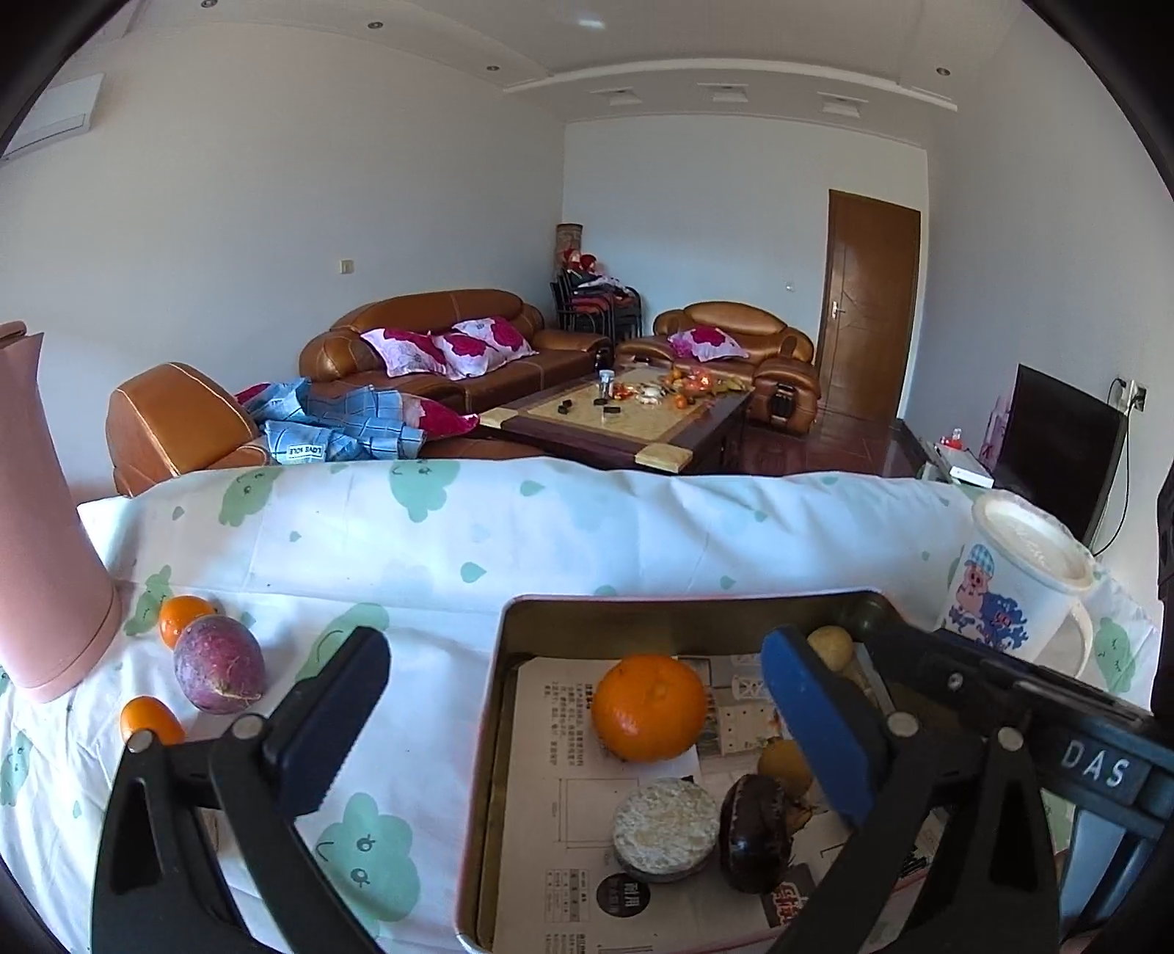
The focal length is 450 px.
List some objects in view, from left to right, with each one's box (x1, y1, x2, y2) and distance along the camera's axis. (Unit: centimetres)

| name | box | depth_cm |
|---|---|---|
| brown leather sofa | [299, 290, 610, 413] | 206.5 |
| metal tray | [455, 591, 902, 954] | 20.5 |
| orange fruit | [591, 655, 708, 762] | 15.9 |
| white round pastry | [613, 778, 720, 882] | 11.1 |
| brown leather sofa | [616, 302, 820, 435] | 282.8 |
| dark brown date | [718, 774, 792, 895] | 10.1 |

